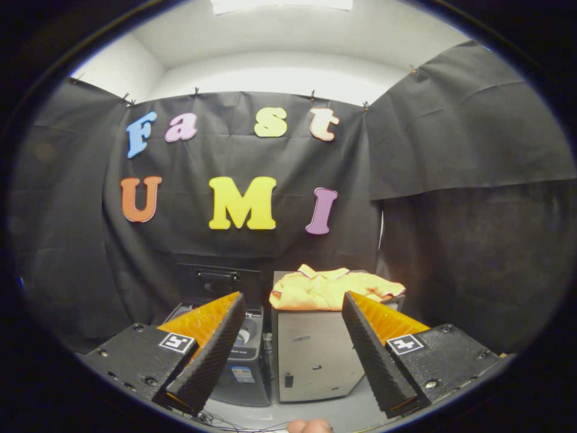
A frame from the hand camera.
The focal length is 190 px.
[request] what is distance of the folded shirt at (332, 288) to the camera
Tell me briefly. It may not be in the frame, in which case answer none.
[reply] Looks like 50.1 cm.
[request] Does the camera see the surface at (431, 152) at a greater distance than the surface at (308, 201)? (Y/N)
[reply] N.
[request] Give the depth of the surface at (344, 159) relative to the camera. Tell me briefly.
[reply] It's 106.6 cm away.
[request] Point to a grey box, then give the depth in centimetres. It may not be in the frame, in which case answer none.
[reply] (317, 355), 41.3 cm
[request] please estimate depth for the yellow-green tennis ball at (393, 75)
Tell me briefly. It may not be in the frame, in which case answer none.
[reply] none
